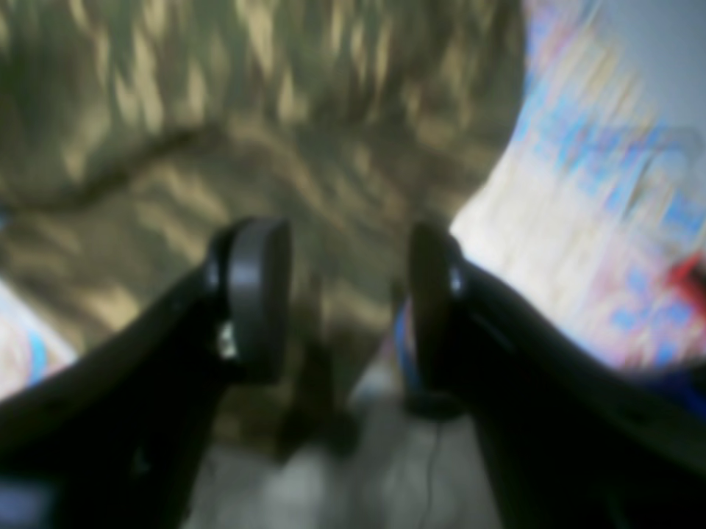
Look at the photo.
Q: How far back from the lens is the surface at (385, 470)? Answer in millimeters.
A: The camera is 191 mm from the surface at (385, 470).
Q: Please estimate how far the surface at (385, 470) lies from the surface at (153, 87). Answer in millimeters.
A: Somewhere around 242 mm.
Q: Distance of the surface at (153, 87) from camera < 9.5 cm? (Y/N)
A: N
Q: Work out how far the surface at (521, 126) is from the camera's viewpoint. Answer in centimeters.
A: Roughly 27.7 cm from the viewpoint.
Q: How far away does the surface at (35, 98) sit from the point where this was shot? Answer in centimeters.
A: Roughly 21.1 cm.
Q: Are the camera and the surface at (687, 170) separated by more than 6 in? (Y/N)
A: Y
